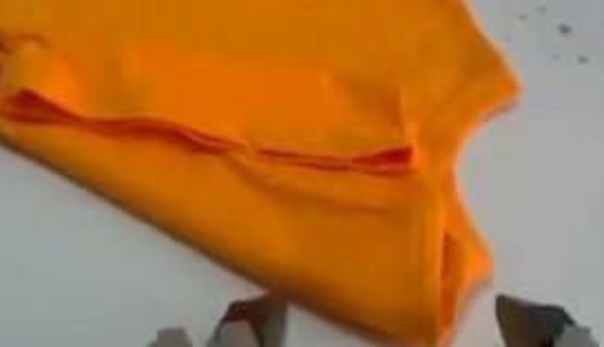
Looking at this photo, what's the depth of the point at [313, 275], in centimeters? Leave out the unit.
24.0
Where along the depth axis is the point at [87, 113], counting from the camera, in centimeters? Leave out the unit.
28.6
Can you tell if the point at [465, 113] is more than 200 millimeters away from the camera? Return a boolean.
true
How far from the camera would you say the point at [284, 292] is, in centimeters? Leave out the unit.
24.1
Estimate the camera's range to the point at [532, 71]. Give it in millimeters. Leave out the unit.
408
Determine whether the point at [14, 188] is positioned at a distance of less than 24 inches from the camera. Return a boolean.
true
